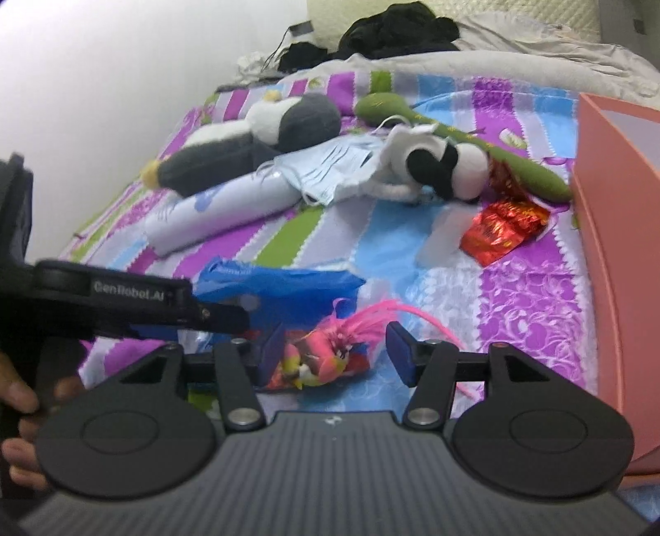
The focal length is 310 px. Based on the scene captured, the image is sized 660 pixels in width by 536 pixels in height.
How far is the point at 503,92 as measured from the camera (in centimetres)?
43.1

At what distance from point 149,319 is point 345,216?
0.777ft

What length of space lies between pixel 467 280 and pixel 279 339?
15.7cm

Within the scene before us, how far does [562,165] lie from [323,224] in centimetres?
30.8

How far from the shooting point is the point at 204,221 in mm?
348

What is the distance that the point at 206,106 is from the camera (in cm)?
78.8

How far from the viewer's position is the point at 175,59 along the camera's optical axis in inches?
46.35

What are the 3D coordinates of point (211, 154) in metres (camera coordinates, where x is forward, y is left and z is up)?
(0.383, 0.171, 0.138)

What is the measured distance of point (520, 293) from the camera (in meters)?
0.191

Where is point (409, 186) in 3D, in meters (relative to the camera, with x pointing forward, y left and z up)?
(0.267, -0.067, 0.061)

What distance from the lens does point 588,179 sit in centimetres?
19.7

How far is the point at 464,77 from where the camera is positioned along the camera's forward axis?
487 mm

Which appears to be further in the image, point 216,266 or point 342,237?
point 342,237

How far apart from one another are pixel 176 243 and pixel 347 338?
0.283 meters

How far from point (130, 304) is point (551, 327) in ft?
0.772

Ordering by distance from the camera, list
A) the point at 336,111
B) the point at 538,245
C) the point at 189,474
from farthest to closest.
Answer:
1. the point at 336,111
2. the point at 538,245
3. the point at 189,474

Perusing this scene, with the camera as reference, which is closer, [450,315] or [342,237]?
[450,315]

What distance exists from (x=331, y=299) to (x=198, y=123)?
0.850 meters

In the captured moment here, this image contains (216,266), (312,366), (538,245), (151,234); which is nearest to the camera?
(312,366)

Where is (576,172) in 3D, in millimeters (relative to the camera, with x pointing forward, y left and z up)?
(237, -251, 85)

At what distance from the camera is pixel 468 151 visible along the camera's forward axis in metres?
0.271

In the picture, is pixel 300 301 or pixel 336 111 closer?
pixel 300 301

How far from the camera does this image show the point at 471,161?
26.8cm
